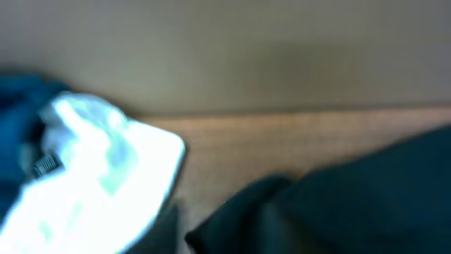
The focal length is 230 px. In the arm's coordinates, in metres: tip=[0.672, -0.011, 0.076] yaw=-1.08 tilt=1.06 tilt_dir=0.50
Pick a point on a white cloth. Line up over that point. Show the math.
White cloth: at (92, 176)
Spot straight below the gripper: (224, 239)
Error right in the image ≈ -0.090 m
Error up in the image ≈ 0.033 m
Image right, in the arm's axes = (cos(yaw), sin(yaw)) = (cos(-1.08), sin(-1.08)) = (0.471, -0.882)
Image up, in the arm's axes = (-sin(yaw), cos(yaw)) = (0.882, 0.471)
Move = error right × image right + error up × image up = -0.090 × (0.471, -0.882) + 0.033 × (0.882, 0.471) = (-0.013, 0.095) m
New position = tip + move = (0.672, -0.011) + (-0.013, 0.095) = (0.659, 0.084) m
Distance to move = √((-0.013)² + 0.095²) = 0.096 m
Already lined up (within 0.02 m)? 0.096 ≥ 0.02, so no
